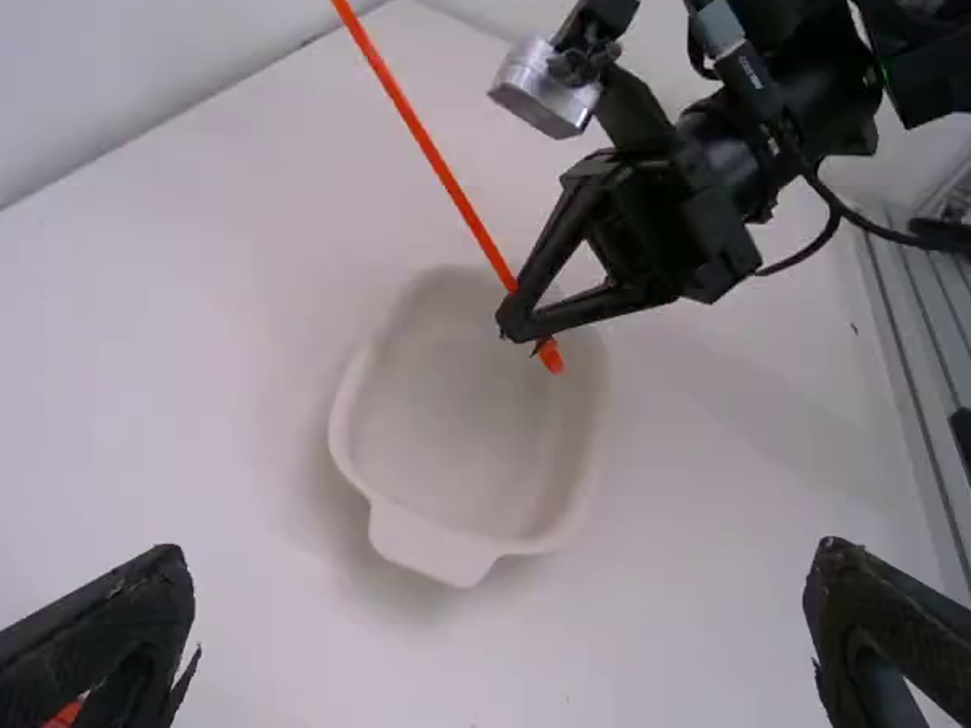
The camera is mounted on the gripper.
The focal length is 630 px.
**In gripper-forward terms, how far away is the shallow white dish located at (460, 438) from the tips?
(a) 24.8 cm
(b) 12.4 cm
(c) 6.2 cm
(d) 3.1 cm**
a

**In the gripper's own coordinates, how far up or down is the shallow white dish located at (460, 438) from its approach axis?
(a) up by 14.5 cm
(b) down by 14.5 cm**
b

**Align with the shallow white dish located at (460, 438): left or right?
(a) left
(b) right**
a

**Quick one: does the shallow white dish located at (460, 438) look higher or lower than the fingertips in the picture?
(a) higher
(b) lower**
a

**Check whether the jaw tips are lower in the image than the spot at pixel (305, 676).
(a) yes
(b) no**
b

